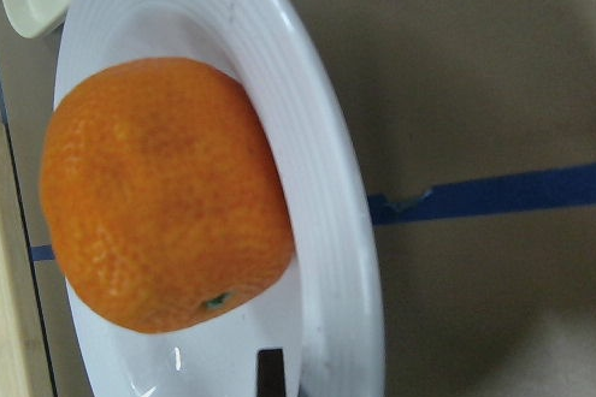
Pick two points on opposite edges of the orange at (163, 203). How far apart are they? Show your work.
True span ≈ 7.1 cm
Endpoints: (123, 63), (197, 322)
Span in the image = sqrt((197 - 123)^2 + (322 - 63)^2) = 269 px
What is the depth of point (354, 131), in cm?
17.7
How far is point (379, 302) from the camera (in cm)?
10.2
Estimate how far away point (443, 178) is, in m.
0.157
